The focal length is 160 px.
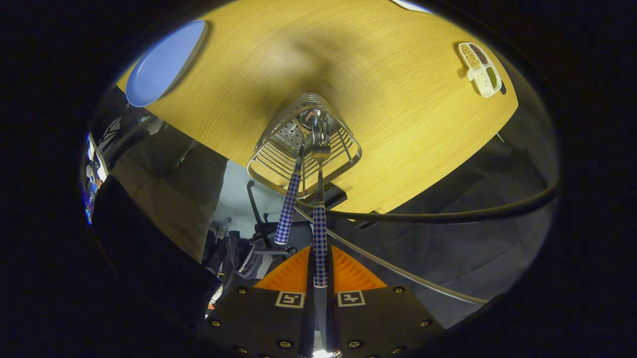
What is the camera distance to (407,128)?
0.767 ft

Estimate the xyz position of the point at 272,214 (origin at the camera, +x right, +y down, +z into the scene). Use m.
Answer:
(-0.545, 0.362, 1.696)

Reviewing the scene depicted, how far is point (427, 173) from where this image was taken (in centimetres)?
31.6

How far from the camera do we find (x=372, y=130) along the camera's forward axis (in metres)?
0.238

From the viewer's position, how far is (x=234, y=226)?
73.50 inches

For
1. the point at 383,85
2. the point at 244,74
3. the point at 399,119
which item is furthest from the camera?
the point at 399,119

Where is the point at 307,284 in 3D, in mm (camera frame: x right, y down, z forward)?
(-9, 70, 82)

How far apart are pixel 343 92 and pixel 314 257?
0.229 m

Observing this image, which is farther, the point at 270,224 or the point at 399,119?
the point at 270,224

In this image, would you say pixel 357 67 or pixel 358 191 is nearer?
pixel 357 67

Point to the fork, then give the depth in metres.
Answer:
[320, 233], 0.138 metres

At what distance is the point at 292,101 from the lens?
19.4cm

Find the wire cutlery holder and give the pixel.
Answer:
[304,144]

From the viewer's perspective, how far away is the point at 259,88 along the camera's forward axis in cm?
17.4

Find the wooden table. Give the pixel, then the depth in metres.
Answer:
[398, 99], 0.194 metres

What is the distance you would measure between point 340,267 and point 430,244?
2.122ft

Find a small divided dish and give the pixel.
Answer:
[480,67]

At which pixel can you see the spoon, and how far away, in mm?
(291, 198), 167 mm

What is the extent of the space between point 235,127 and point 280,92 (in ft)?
0.315

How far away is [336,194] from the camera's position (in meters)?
0.337

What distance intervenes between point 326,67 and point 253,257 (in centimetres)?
77.3

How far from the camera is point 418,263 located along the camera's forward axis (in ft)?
1.745

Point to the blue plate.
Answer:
(164,62)
